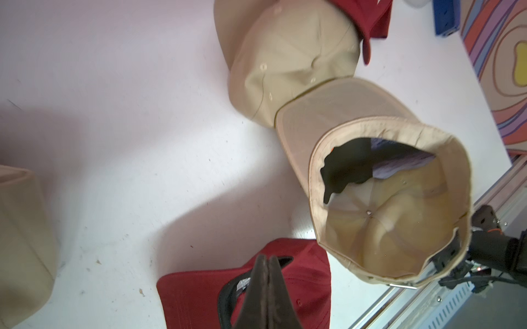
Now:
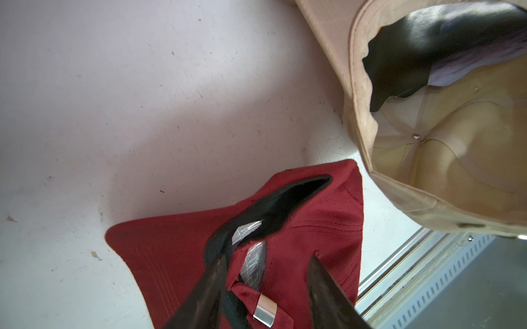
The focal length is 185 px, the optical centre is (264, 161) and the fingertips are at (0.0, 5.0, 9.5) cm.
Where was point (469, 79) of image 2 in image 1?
[398, 176]
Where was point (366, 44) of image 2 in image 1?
[321, 161]
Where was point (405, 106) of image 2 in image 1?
[361, 189]
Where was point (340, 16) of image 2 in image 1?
[305, 148]
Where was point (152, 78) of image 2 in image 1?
[196, 174]
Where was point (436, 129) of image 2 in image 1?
[378, 209]
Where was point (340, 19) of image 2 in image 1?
[305, 150]
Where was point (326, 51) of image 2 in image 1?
[295, 172]
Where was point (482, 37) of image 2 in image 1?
[397, 154]
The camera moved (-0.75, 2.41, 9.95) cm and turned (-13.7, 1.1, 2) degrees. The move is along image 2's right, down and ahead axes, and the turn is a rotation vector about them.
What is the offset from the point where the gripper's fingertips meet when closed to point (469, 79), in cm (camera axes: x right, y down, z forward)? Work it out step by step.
Same point in image 1: (398, 176)
Lens distortion: small
Corrected for the turn = (398, 176) rotated by (13.7, -1.1, -2) degrees = (394, 127)
Disparity in x = 394 − 469 = -75 px
Pixels from centre = 394 − 264 = 130 px
Depth = (focal length × move right − pixels from centre × move ahead) ÷ disparity = (185 × (-0.75) − 130 × 9.95) ÷ (-75) = (-138.75 − 1293.5) ÷ (-75) = -1432.25 ÷ (-75) = 19.1 cm
Right of the camera ≈ 21.3 cm
Down from the camera ≈ -8.0 cm
Offset = (right, down, depth) − fingertips = (21.3, -8.0, 19.1) − (0.0, 5.0, 9.5) = (21.3, -13.0, 9.6) cm
Between the fingers? no
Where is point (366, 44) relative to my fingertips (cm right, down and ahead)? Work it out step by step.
Same point in image 1: (321, 161)
Lens distortion: small, but non-square pixels can throw off triangulation
Estimated depth ≈ 14.2 cm
Right of the camera ≈ 7.8 cm
Down from the camera ≈ -8.5 cm
Offset = (right, down, depth) − fingertips = (7.8, -8.5, 14.2) − (0.0, 5.0, 9.5) = (7.8, -13.5, 4.7) cm
Between the fingers? no
